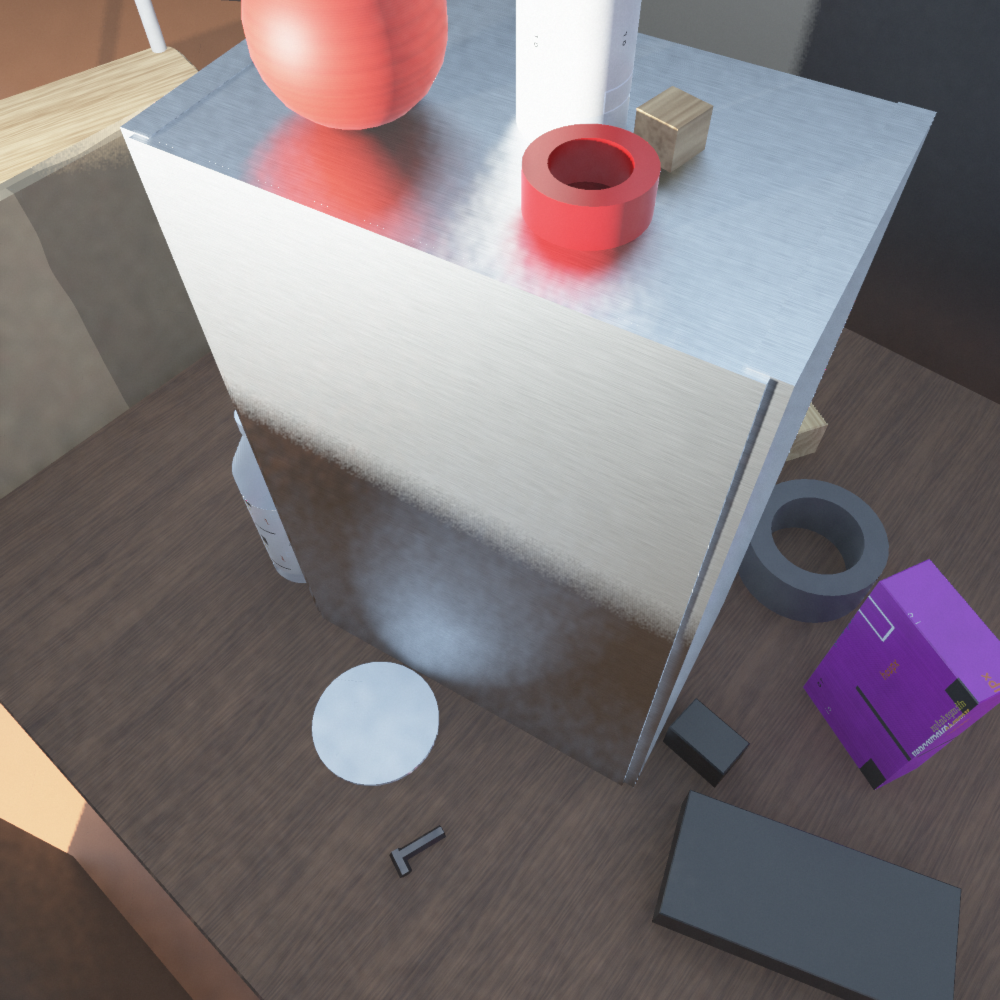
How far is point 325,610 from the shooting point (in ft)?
2.323

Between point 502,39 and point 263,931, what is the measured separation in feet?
1.880

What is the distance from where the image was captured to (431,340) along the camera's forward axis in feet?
1.163

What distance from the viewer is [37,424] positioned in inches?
31.73

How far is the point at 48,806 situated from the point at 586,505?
4.094 feet

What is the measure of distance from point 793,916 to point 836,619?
0.830 ft

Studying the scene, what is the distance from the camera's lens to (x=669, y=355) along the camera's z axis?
0.952 ft

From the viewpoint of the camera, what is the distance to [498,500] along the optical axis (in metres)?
0.424

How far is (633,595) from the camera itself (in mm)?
423

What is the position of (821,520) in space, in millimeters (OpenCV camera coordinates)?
(284, 18, 755)

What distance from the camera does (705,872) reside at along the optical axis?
1.887 ft

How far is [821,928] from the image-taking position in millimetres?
555

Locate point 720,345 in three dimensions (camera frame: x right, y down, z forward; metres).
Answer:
(0.074, -0.052, 0.287)

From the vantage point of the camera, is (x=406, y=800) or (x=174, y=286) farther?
(x=174, y=286)

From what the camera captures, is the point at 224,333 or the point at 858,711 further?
the point at 858,711

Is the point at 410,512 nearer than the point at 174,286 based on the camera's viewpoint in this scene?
Yes

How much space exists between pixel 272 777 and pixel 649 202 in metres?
0.520

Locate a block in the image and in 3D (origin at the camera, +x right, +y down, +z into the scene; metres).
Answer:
(705, 742), at (0.151, 0.178, 0.629)
